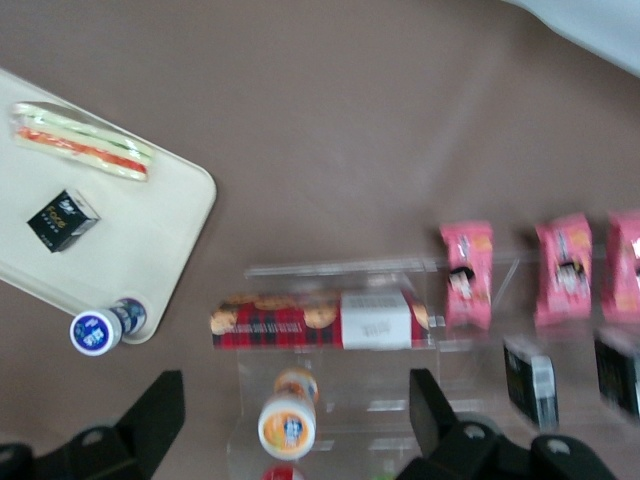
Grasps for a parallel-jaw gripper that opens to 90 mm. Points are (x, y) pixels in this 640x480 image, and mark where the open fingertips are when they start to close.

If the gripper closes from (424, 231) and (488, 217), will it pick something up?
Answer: No

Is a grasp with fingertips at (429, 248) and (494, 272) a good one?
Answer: Yes

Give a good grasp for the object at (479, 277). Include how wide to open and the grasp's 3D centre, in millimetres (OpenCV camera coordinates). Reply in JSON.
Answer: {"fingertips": [[431, 276], [493, 276]], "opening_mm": 76, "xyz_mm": [170, 44, 474]}

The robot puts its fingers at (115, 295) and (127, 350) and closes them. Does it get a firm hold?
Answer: Yes

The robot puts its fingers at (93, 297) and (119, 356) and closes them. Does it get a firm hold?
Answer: Yes

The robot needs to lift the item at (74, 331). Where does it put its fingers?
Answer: [[93, 300], [120, 352]]

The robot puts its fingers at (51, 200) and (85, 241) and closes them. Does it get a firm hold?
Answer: Yes

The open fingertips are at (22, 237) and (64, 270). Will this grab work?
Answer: No

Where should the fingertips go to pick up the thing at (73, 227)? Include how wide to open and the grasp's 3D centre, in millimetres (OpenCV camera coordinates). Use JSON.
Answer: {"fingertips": [[59, 254], [98, 210]], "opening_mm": 85, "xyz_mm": [-341, -11, 529]}

